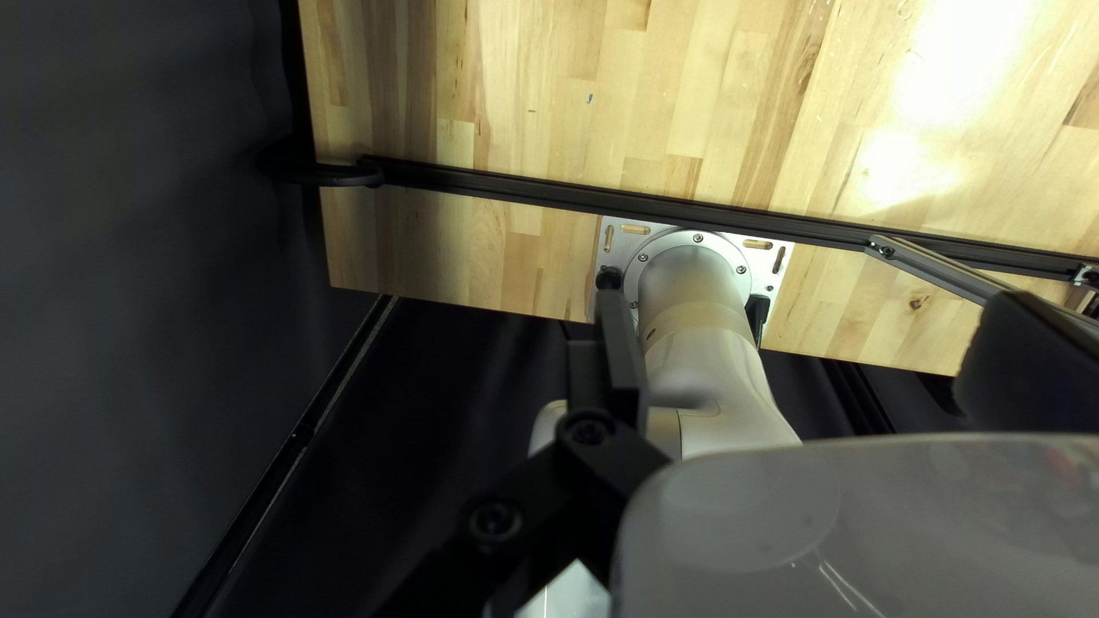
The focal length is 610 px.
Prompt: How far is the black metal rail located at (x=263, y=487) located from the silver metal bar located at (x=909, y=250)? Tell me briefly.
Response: It comes to 71.9 centimeters.

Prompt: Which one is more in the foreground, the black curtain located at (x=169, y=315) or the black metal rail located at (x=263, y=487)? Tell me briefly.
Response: The black curtain, by the look of it.

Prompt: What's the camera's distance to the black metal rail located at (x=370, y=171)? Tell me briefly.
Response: About 56.3 centimeters.

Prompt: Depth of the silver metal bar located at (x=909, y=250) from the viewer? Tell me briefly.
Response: Maybe 52.4 centimeters.

